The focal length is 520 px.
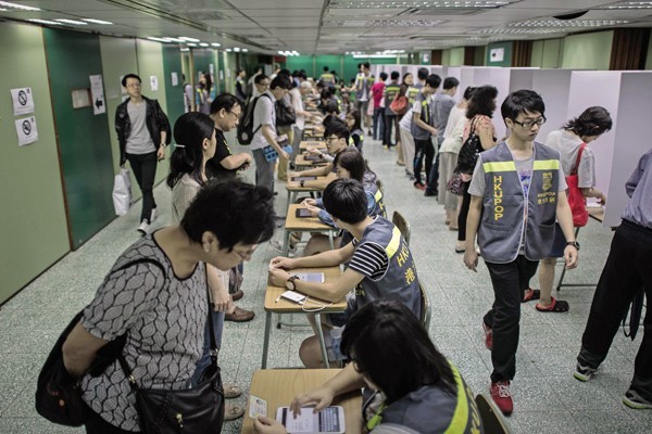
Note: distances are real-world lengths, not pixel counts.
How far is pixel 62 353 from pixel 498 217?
208 centimetres

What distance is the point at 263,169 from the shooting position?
5.83 meters

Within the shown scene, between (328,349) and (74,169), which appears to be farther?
(74,169)

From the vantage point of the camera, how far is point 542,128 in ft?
19.2

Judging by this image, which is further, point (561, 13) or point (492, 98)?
point (561, 13)

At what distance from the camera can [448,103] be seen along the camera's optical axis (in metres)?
6.68

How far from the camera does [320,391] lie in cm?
171

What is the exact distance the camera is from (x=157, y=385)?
1.54m

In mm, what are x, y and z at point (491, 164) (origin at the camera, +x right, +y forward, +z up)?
(846, 2664, 269)

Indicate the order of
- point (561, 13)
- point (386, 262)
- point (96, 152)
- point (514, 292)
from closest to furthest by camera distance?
point (386, 262), point (514, 292), point (561, 13), point (96, 152)

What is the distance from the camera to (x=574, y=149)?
3643mm

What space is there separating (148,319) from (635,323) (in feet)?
9.65

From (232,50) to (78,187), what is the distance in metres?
11.0

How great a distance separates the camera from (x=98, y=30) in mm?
5738

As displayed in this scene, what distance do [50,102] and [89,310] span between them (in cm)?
425

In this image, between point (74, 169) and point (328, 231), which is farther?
point (74, 169)

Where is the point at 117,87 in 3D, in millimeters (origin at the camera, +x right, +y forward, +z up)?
(-2589, 6492, 1615)

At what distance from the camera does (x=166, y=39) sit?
25.8ft

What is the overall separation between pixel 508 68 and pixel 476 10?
1758mm

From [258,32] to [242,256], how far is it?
6074mm

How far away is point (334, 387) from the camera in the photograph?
1.73 meters

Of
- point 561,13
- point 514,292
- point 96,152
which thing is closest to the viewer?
point 514,292

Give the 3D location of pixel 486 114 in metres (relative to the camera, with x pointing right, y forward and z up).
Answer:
(1.28, 4.17, 0.82)
